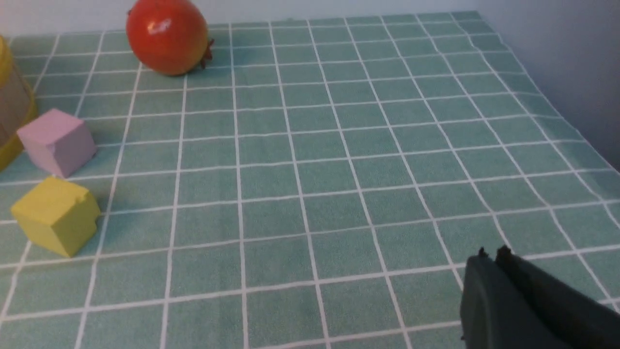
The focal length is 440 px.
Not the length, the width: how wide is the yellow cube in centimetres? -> About 5.3 centimeters
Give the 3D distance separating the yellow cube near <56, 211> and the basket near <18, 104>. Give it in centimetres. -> About 14.4 centimeters
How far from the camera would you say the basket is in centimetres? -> About 36.9 centimeters
